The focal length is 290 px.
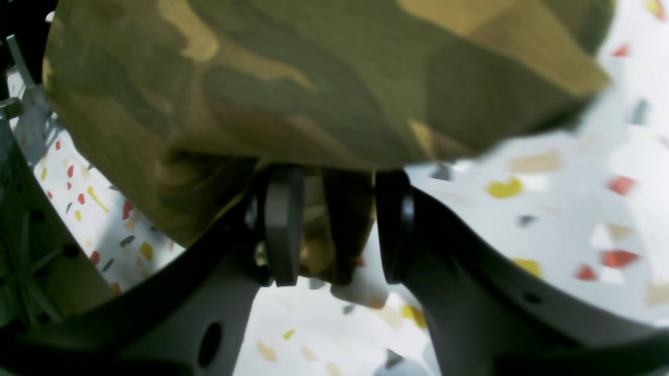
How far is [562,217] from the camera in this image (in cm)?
11.0

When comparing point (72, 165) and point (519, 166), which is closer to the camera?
point (519, 166)

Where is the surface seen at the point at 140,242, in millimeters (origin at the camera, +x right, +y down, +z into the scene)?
(-145, 40, 211)

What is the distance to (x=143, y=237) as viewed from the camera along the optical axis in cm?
21.0

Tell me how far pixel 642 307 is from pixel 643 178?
0.047m

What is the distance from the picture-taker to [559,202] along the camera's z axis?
110 mm

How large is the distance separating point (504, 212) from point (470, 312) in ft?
0.232

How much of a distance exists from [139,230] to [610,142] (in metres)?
0.273

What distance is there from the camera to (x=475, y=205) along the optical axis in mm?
122

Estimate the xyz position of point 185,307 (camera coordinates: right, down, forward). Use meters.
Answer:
(-0.029, 0.023, 0.055)

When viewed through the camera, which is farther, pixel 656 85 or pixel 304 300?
pixel 304 300

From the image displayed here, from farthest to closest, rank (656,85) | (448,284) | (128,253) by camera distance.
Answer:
1. (128,253)
2. (656,85)
3. (448,284)

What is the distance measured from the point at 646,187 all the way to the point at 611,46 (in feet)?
0.175

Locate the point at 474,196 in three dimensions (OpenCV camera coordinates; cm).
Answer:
(5.9, 0.3, 12.3)

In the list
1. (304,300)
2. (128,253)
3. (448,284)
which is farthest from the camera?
(128,253)

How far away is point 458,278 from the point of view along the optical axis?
0.064 metres

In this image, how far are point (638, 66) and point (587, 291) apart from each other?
8.4 cm

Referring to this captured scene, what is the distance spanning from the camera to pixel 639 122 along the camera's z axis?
0.101 metres

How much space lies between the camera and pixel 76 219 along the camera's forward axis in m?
0.236

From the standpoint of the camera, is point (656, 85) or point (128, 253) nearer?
point (656, 85)

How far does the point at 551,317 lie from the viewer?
4.8 cm

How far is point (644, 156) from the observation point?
101 mm

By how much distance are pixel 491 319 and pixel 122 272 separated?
25.7cm
